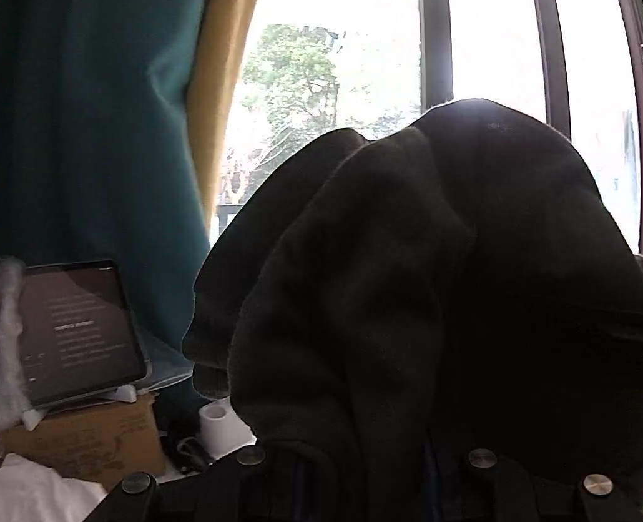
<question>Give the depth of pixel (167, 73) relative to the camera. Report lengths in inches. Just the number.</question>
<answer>15.1</answer>
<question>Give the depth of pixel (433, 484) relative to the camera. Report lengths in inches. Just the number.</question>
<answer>2.7</answer>
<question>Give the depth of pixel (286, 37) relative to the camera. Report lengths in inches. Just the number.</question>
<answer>24.5</answer>
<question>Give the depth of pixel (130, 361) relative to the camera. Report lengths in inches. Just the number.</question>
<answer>16.1</answer>
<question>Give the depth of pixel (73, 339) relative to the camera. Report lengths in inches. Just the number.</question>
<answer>14.7</answer>
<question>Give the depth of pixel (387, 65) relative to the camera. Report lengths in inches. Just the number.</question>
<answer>26.4</answer>
